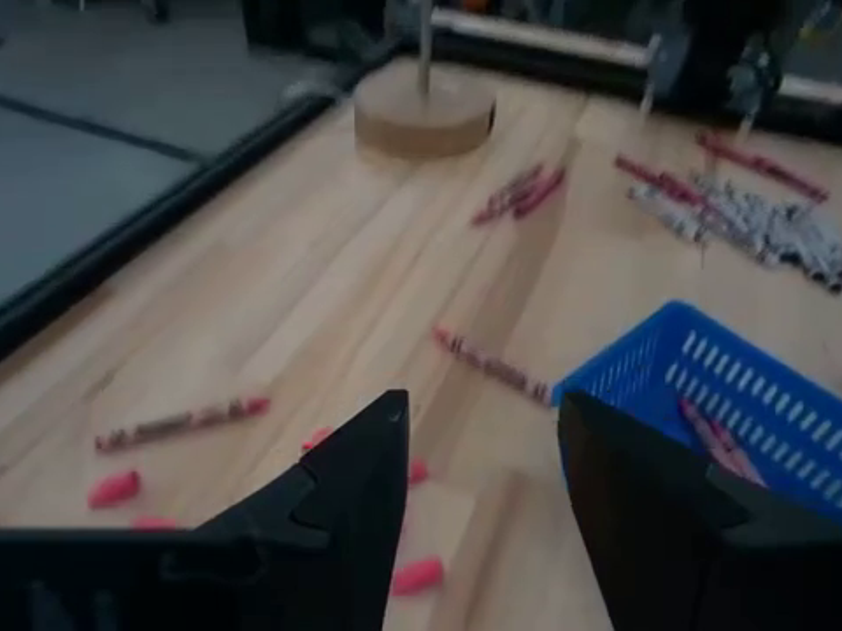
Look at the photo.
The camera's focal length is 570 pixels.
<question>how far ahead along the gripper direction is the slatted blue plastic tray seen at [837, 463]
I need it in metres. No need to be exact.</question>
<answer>0.15 m in the pointing direction.</answer>
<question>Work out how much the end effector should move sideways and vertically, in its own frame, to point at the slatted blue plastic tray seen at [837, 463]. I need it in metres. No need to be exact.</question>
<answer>To line the gripper up with the slatted blue plastic tray seen at [837, 463] in its own frame, it should move 0.19 m right and 0.11 m down.</answer>
